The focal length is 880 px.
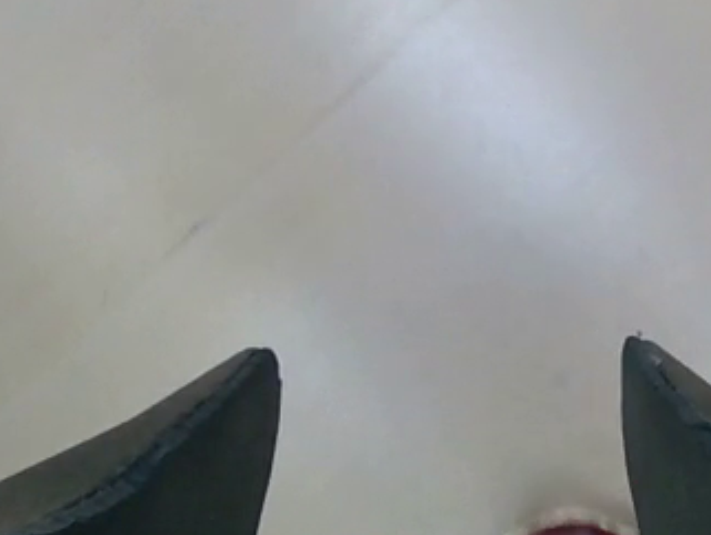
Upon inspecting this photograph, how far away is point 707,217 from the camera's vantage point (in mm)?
292

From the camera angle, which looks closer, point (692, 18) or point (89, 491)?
point (89, 491)

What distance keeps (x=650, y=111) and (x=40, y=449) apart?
27.7 cm

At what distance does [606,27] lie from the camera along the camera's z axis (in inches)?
12.27

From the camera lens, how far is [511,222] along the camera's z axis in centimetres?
31.7

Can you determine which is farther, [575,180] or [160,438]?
[575,180]

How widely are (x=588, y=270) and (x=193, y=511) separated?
22.3 centimetres

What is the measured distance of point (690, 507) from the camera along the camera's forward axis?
9.9 centimetres

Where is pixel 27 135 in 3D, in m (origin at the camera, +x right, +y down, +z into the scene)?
(-0.139, -0.057, 0.396)

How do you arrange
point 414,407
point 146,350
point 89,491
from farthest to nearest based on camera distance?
point 146,350, point 414,407, point 89,491

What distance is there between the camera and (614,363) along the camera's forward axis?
0.299m

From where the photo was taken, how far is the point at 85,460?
0.100 meters

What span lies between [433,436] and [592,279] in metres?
0.081

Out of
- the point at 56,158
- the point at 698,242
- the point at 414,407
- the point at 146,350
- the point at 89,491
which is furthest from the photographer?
the point at 56,158

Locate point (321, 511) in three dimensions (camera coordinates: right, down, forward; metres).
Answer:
(-0.012, 0.091, 0.332)

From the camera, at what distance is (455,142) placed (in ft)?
1.075

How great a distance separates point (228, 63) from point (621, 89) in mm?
159

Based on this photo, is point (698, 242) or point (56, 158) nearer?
point (698, 242)

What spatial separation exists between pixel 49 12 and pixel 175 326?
15.3 cm

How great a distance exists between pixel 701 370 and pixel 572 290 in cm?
5.2

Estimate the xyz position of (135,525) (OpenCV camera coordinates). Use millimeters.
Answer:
(-22, 26, 93)

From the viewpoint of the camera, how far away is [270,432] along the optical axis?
0.484 ft

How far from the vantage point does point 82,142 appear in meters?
0.386
